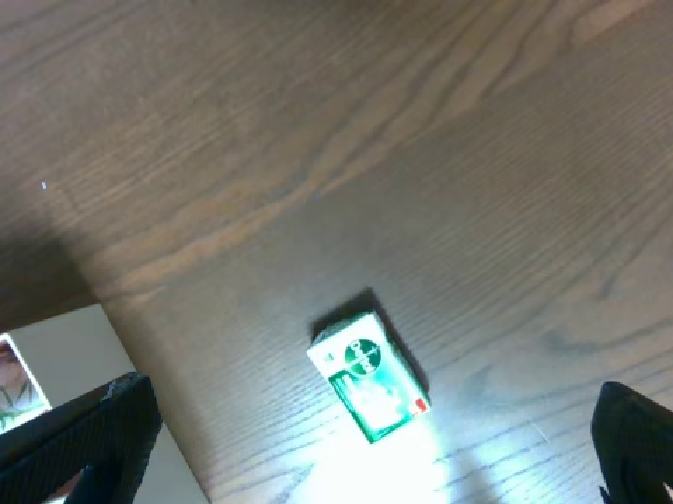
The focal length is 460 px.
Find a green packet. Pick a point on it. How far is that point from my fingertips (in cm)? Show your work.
Where the fingertips would meet: at (367, 416), depth ≈ 9.5 cm
Green packet: at (355, 356), depth ≈ 32.7 cm
Forward = object depth − fingertip depth = 32.7 − 9.5 = 23.2 cm
Right of the fingertips ≈ -0.9 cm
Down from the fingertips ≈ 4.2 cm
Total distance = √(forward² + right² + down²) = √(23.2² + (-0.9)² + 4.2²) = 23.6 cm
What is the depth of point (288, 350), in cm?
35.7
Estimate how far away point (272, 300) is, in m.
0.354
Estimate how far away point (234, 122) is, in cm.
34.4
